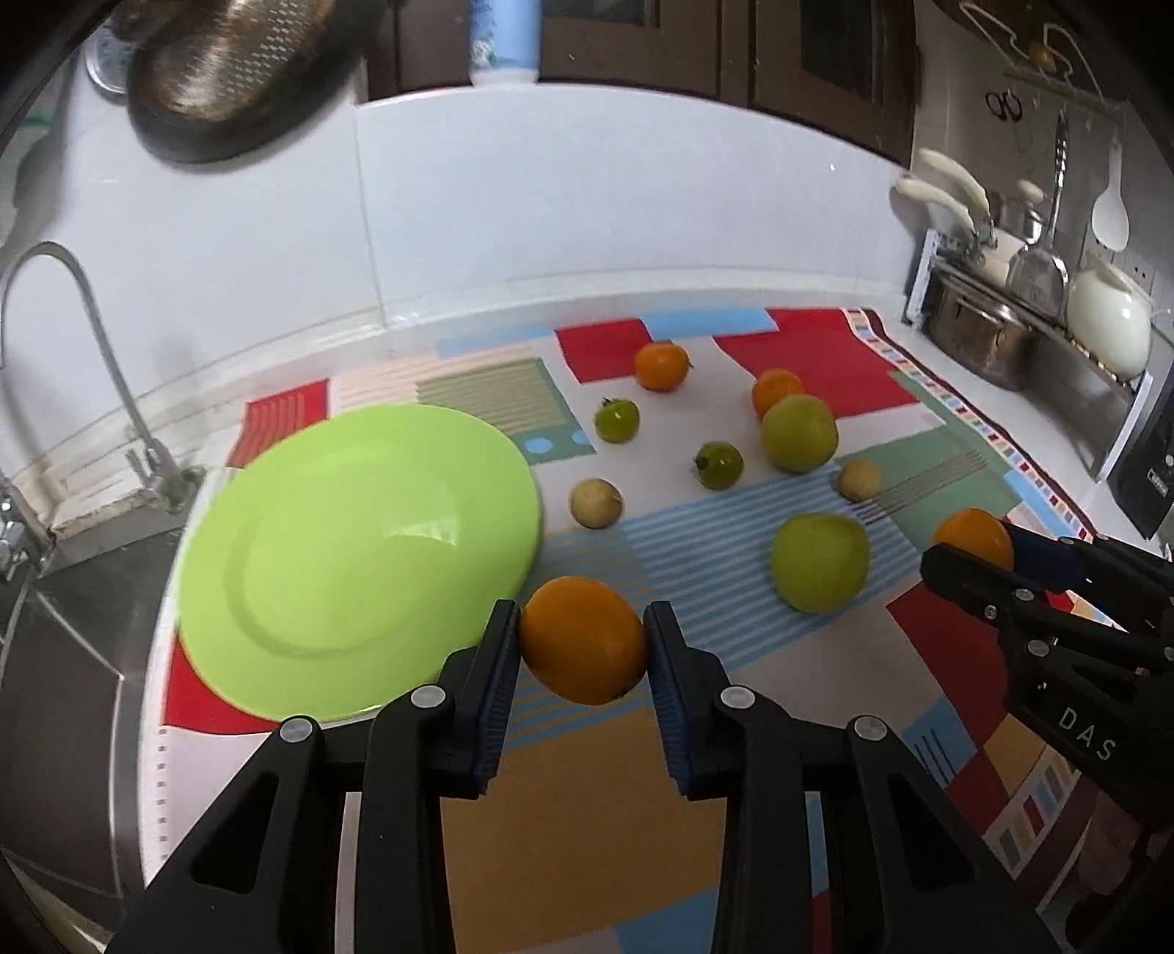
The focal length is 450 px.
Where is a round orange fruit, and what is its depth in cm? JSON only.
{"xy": [584, 639], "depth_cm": 10.3}
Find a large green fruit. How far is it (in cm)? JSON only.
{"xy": [798, 431], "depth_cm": 24.8}
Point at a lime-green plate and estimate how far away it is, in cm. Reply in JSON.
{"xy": [353, 558], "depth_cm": 21.7}
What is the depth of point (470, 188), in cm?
30.1
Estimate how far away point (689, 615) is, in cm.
20.0
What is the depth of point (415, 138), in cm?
25.4
